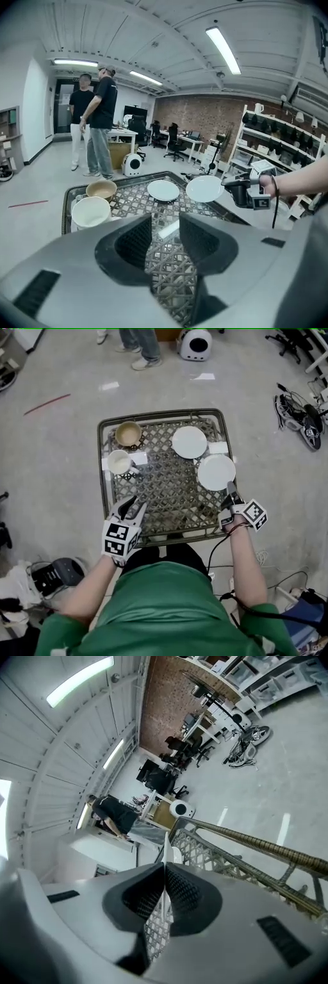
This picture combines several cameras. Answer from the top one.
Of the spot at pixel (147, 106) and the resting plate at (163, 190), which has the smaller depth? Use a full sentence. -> In the comparison between the spot at pixel (147, 106) and the resting plate at (163, 190), the closer to the camera is the resting plate at (163, 190).
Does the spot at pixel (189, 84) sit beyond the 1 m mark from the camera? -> yes
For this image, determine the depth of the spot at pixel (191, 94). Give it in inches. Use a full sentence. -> In this image, the depth of the spot at pixel (191, 94) is roughly 134.0 in.
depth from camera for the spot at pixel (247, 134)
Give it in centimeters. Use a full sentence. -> The z-distance from the camera to the spot at pixel (247, 134) is 220.2 cm.
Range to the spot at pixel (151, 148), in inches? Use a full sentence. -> The range from the camera to the spot at pixel (151, 148) is 159.9 in.
